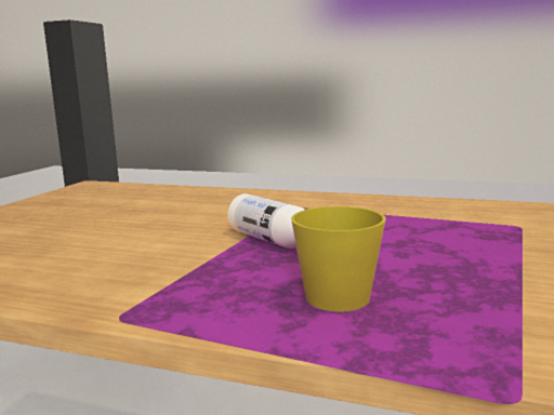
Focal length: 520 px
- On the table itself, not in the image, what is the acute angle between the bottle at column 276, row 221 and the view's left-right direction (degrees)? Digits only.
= 49
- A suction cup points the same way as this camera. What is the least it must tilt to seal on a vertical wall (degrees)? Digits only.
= 14
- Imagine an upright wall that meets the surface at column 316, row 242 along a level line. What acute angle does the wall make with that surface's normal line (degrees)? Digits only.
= 81
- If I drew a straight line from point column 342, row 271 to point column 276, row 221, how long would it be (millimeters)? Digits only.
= 193
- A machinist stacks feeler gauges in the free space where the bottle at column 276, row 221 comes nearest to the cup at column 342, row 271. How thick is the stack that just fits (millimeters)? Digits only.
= 73
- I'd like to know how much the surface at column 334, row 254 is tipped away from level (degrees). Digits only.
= 81
